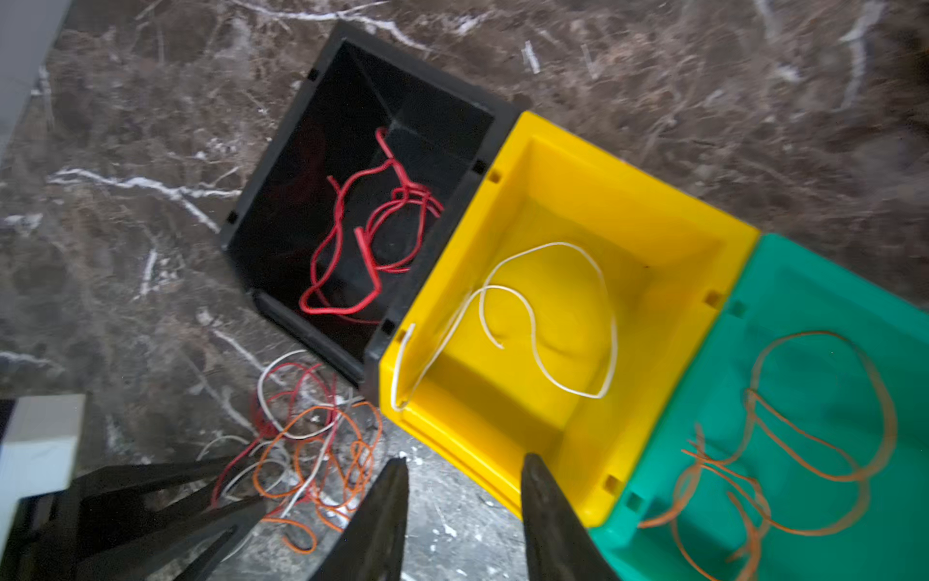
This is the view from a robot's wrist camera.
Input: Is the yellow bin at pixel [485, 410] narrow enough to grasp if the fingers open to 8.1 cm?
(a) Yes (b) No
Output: (b)
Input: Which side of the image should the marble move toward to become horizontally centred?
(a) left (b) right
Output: (a)
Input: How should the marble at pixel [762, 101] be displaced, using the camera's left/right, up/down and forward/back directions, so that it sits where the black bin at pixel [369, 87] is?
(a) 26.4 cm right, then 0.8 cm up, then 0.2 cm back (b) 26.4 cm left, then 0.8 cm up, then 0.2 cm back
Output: (b)
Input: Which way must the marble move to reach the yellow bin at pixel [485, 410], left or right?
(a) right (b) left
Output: (b)
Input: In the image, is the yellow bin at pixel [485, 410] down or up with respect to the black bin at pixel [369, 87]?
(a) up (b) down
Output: (b)
